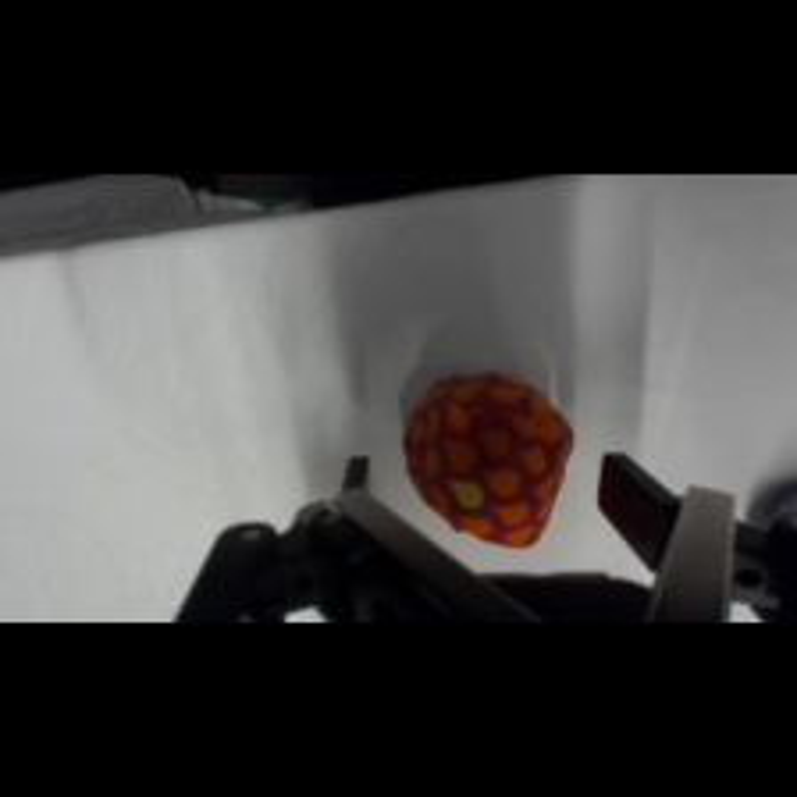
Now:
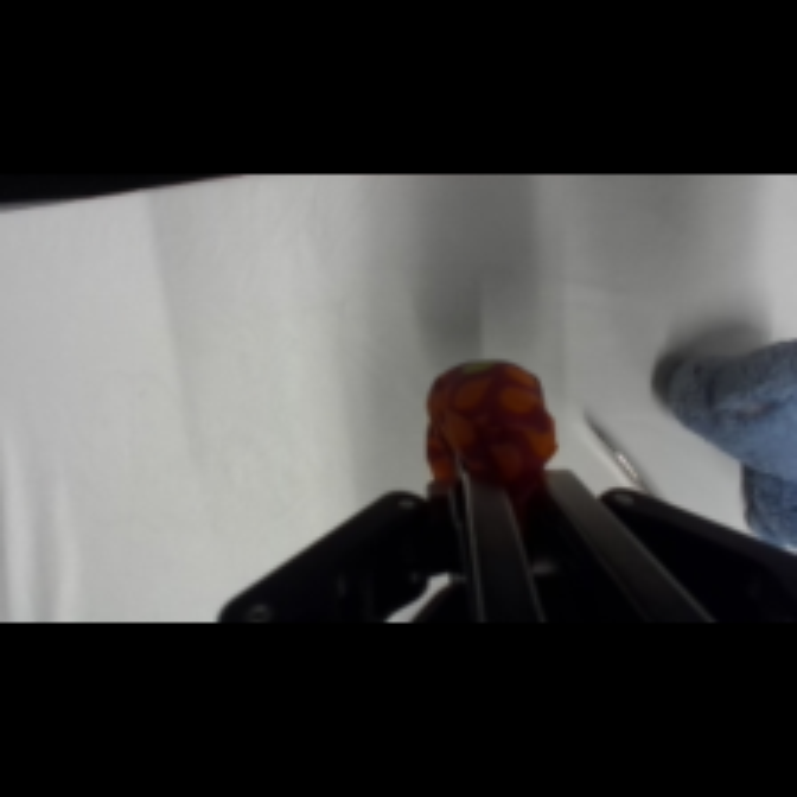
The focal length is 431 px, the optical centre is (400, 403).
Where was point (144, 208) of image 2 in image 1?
[9, 286]
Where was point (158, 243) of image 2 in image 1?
[40, 337]
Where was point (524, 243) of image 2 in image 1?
[583, 334]
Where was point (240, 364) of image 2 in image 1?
[181, 496]
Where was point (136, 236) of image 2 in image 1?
[6, 328]
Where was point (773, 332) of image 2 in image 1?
out of view
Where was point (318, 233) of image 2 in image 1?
[277, 321]
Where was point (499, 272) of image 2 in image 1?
[545, 373]
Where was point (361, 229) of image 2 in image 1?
[340, 315]
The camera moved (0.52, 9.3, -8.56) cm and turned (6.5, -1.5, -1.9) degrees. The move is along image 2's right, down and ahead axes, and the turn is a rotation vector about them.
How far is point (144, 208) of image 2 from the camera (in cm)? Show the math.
In image 1: (9, 286)
Lens distortion: small
Corrected for the turn = (9, 286) rotated by (-6.5, 1.5, 1.9) degrees = (41, 327)
Disparity in y = 327 - 208 = 119 px
Pixels from centre = 327 - 403 = -76 px
Depth = (focal length × move down - pixels from centre × move ahead) / disparity = (431 × 9.3 - (-76) × (-8.56)) / 119 = (4008.3 - 650.56) / 119 = 3357.74 / 119 = 28.2 cm
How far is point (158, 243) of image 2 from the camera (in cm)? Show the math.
In image 1: (40, 337)
Lens distortion: small
Corrected for the turn = (40, 337) rotated by (-6.5, 1.5, 1.9) degrees = (64, 376)
Disparity in y = 376 - 243 = 133 px
Pixels from centre = 376 - 403 = -27 px
Depth = (focal length × move down - pixels from centre × move ahead) / disparity = (431 × 9.3 - (-27) × (-8.56)) / 133 = (4008.3 - 231.12) / 133 = 3777.18 / 133 = 28.4 cm
